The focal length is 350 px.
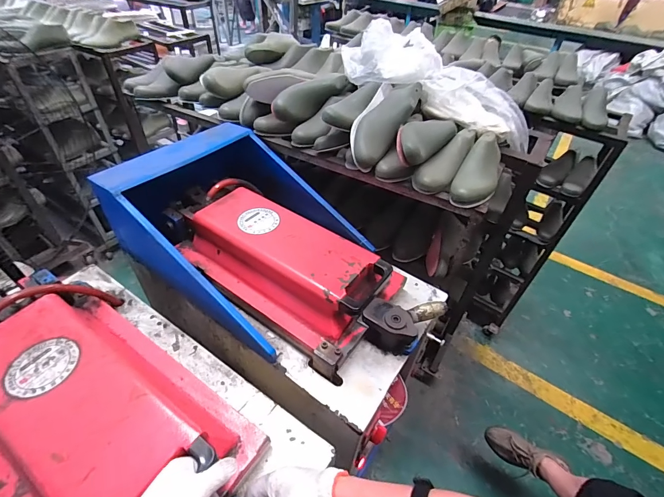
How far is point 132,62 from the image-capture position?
1689 mm

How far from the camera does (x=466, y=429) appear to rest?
1453mm

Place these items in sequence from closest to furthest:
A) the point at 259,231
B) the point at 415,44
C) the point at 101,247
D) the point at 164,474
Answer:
the point at 164,474 < the point at 259,231 < the point at 415,44 < the point at 101,247

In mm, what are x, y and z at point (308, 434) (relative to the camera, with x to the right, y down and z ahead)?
(-41, 324, 600)

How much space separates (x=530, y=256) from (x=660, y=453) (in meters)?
0.954

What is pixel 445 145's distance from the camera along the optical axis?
0.837 m

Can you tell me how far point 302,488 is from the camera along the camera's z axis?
0.457 m

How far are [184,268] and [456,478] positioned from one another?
1331 mm

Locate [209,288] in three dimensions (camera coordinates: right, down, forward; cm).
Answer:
(-24.6, 8.0, 69.2)

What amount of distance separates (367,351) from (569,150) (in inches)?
48.52

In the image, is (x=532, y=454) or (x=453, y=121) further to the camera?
(x=532, y=454)

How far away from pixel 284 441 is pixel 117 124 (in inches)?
79.87

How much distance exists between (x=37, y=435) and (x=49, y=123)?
5.073 feet

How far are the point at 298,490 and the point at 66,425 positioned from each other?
32.6 cm

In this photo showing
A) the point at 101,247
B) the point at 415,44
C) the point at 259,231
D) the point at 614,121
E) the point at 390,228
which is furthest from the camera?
the point at 101,247

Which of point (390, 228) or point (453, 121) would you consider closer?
point (453, 121)

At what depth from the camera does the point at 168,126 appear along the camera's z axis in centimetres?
194.7

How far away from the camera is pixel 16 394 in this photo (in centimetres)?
49.6

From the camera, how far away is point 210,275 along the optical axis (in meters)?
0.806

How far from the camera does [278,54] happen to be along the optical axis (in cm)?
124.8

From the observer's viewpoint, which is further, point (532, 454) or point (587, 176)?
point (587, 176)

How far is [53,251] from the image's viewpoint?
1.794 meters

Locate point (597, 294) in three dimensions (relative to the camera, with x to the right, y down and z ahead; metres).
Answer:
(1.642, 0.286, 2.144)
